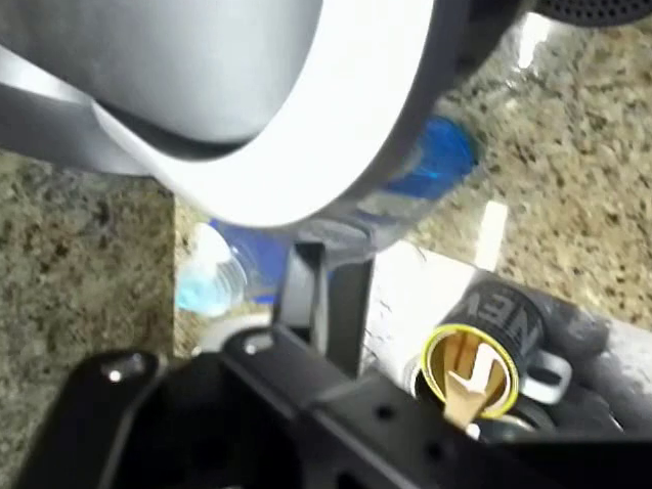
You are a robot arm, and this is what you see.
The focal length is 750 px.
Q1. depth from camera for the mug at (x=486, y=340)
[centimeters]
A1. 66.2 cm.

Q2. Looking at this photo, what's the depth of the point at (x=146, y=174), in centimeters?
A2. 25.8 cm.

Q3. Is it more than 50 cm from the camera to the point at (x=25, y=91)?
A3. No.

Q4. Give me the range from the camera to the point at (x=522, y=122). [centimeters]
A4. 47.4 cm.

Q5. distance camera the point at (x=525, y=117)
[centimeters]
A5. 47.2 cm.

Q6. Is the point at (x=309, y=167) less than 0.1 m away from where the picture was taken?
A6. No.

